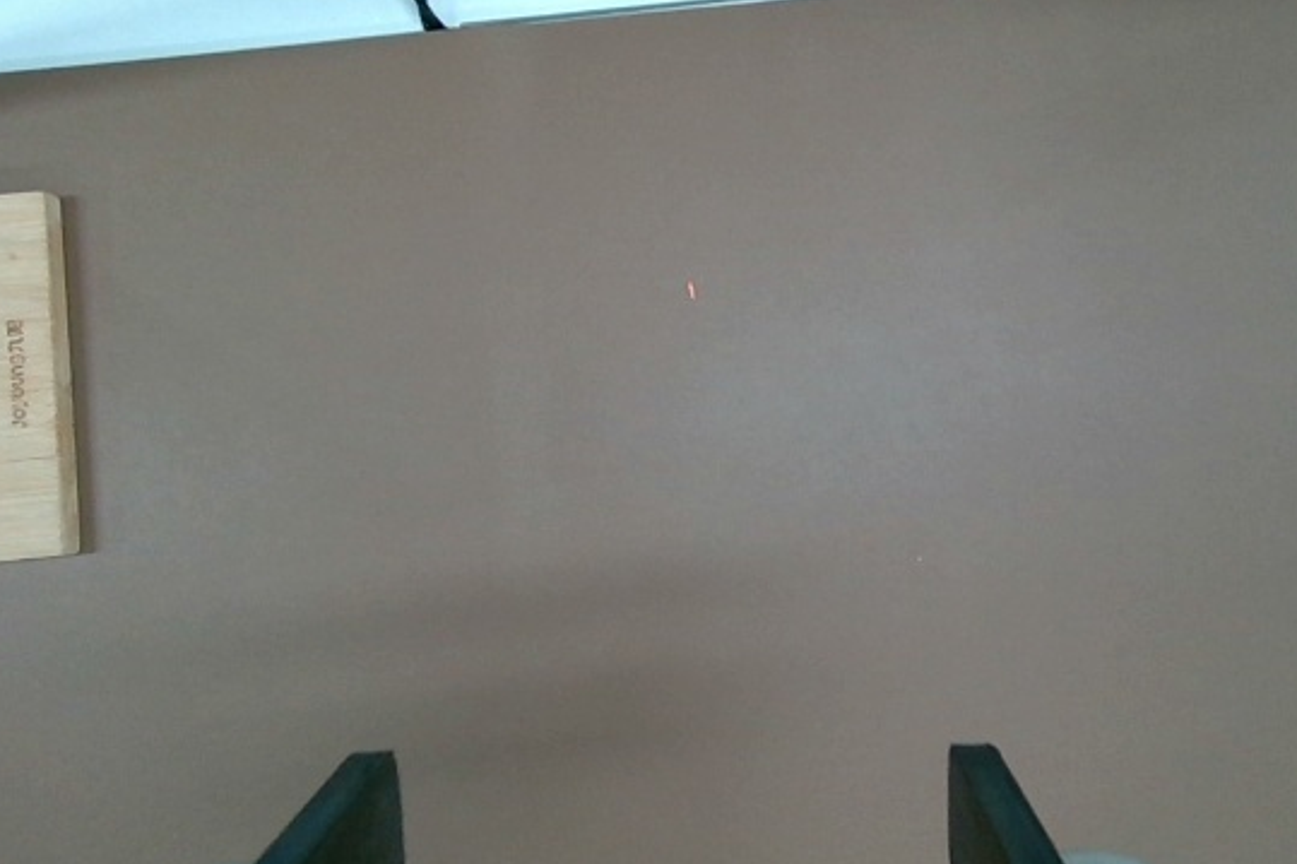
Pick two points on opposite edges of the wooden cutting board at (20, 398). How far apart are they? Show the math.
Actual size ≈ 23.5 cm
Edges: (20, 193), (20, 557)
Size in the image = 557 - 193 = 364 px
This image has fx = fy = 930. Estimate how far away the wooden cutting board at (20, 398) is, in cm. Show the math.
Distance from the camera = focal length · actual size / size in the image = 930 · 23.5 / 364 = 60.0 cm
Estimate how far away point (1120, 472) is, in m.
0.61
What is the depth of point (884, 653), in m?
0.61
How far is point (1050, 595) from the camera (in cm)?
60.9
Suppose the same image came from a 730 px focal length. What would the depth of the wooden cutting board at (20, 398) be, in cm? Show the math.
Distance from the camera = focal length · actual size / size in the image = 730 · 23.5 / 364 = 47.1 cm
